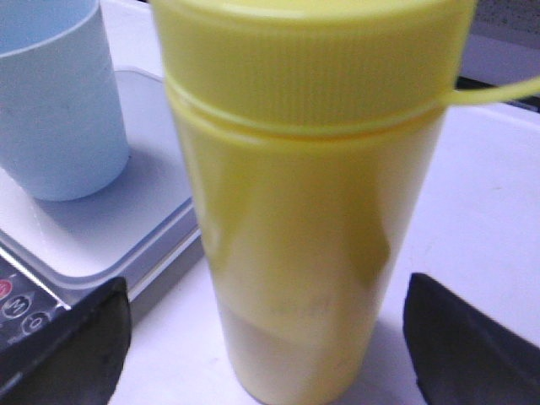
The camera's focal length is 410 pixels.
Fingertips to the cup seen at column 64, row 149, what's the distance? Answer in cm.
12.1 cm

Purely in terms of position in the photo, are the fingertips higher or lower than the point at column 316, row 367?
higher

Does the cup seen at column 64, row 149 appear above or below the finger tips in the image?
above

